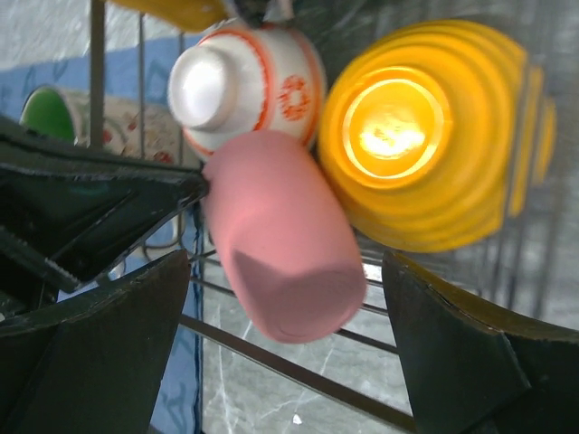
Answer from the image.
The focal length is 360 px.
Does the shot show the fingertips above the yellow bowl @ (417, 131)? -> no
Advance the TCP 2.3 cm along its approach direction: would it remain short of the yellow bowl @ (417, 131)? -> yes
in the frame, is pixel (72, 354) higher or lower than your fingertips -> lower
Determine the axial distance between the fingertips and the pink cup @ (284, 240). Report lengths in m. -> roughly 0.011 m
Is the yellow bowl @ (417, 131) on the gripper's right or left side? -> right
